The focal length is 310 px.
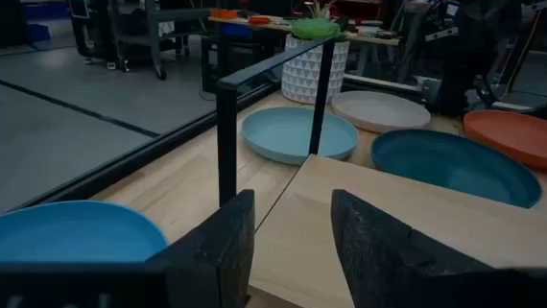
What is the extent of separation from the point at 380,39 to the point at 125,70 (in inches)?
122.68

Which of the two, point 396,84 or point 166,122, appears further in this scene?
point 166,122

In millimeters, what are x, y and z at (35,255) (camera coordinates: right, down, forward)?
(-200, 85, 256)

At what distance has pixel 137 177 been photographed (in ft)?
1.249

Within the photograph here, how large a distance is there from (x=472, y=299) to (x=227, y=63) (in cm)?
337.8

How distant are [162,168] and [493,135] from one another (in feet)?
1.774

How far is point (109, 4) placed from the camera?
3605mm

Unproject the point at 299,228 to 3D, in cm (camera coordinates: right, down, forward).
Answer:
(2.2, 6.4, 26.6)

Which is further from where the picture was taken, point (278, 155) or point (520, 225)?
point (278, 155)

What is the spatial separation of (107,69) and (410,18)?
139.89 inches

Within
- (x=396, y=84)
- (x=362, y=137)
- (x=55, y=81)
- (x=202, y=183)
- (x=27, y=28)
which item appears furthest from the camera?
(x=27, y=28)

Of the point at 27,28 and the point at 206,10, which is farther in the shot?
the point at 27,28

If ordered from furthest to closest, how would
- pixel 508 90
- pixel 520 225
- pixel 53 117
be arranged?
pixel 508 90, pixel 53 117, pixel 520 225

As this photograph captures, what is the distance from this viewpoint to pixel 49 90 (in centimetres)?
318.8

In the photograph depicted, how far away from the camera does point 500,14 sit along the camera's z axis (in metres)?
0.450

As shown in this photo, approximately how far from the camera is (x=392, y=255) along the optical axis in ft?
0.214

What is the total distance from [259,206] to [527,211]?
0.894 ft

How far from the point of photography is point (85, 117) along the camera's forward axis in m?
2.679

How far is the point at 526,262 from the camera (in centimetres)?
25.2

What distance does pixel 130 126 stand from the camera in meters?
2.584

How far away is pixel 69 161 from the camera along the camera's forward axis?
2061 millimetres

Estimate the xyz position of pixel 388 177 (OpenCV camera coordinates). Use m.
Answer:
(0.127, 0.027, 0.345)

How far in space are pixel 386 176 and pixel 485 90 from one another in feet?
1.558
